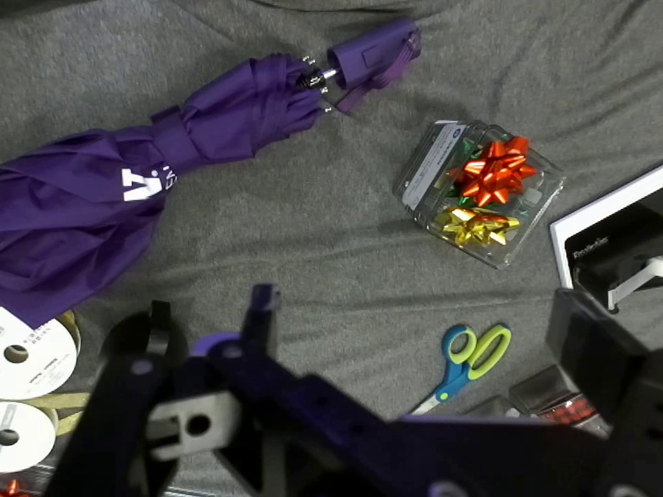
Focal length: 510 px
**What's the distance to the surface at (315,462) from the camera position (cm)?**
8.5 cm

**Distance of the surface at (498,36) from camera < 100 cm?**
Yep

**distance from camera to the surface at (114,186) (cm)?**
37.3 cm

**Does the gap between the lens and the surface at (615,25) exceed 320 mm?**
Yep

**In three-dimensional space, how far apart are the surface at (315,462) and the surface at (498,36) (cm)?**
49.6 cm

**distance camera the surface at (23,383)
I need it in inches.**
18.3 in

